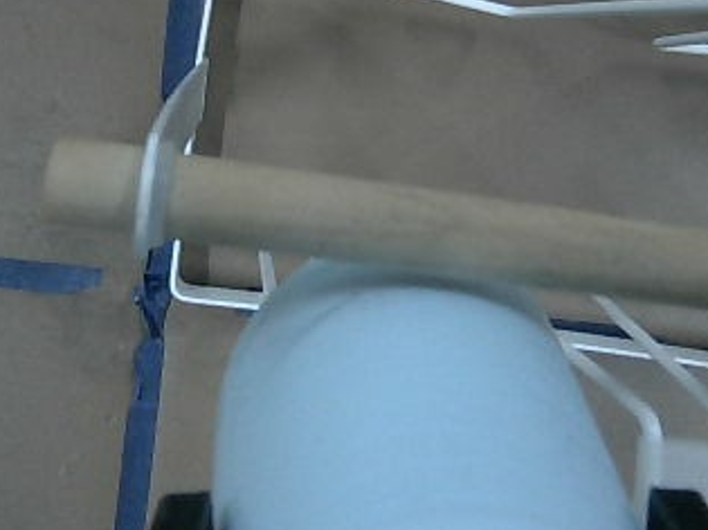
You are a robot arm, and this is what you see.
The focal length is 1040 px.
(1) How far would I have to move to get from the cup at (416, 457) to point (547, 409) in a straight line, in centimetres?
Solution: 2.5 cm.
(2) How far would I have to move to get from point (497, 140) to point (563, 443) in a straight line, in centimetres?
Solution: 20.1 cm.
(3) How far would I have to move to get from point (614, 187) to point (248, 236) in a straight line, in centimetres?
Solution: 20.7 cm.
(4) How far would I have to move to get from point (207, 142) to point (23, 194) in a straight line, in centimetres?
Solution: 6.0 cm.
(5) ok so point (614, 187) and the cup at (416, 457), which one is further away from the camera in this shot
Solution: Point (614, 187).
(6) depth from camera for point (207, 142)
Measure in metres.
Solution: 0.325 m.
